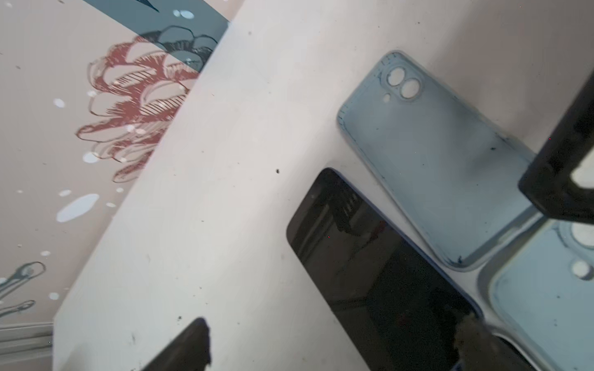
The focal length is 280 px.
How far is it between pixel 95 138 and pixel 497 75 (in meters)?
0.511

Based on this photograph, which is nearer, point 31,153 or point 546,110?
point 546,110

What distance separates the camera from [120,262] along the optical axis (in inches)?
18.02

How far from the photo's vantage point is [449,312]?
15.2 centimetres

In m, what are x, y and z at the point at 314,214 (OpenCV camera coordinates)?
(0.016, 0.022, 0.230)

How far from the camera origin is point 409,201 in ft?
0.608

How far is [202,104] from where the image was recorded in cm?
41.3

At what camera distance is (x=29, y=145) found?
422 millimetres

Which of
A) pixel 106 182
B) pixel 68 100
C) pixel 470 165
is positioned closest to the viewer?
pixel 470 165

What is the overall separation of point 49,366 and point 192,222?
0.452 metres

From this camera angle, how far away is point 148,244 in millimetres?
416

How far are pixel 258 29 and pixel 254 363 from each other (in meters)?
0.350

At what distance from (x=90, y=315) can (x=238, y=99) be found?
0.392 m

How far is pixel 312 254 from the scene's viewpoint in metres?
0.224

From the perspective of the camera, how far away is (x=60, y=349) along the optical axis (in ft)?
1.725

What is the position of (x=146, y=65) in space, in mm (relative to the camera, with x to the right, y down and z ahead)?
(-212, -161, 421)

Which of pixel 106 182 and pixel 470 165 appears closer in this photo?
pixel 470 165

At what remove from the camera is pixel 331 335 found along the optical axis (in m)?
0.203

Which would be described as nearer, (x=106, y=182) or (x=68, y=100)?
(x=68, y=100)

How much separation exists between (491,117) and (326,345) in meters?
0.184

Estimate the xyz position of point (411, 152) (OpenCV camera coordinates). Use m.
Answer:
(0.083, -0.022, 0.191)

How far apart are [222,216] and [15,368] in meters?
0.525

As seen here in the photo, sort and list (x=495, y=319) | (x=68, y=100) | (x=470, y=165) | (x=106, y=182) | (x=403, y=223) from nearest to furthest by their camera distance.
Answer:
(x=495, y=319), (x=470, y=165), (x=403, y=223), (x=68, y=100), (x=106, y=182)
